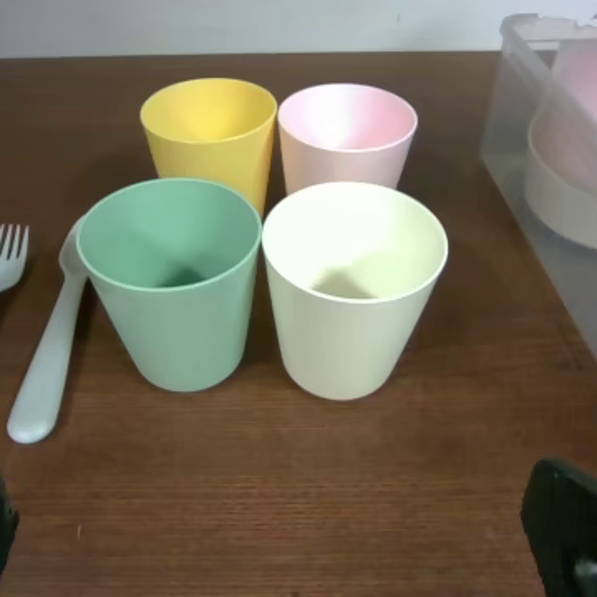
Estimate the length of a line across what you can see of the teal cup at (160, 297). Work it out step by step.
Physical size ≈ 9.8 cm
Edge pixels: (149, 380), (176, 180)
Size in pixels = √((176 - 149)² + (380 - 180)²) = 202 px
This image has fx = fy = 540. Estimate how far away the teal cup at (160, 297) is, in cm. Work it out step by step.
Depth = focal length × physical size / size in pixels = 540 × 9.8 / 202 = 26.2 cm
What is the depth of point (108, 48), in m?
0.566
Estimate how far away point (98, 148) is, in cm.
43.8
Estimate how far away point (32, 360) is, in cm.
27.9
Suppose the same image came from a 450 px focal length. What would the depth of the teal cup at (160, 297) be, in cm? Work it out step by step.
Depth = focal length × physical size / size in pixels = 450 × 9.8 / 202 = 21.8 cm
